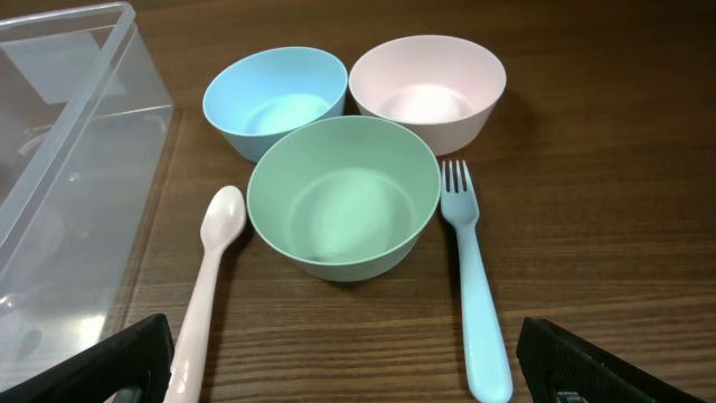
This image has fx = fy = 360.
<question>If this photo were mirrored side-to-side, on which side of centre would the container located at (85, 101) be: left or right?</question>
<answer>Right</answer>
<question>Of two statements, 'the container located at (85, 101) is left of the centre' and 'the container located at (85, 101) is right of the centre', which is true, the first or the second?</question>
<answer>The first</answer>
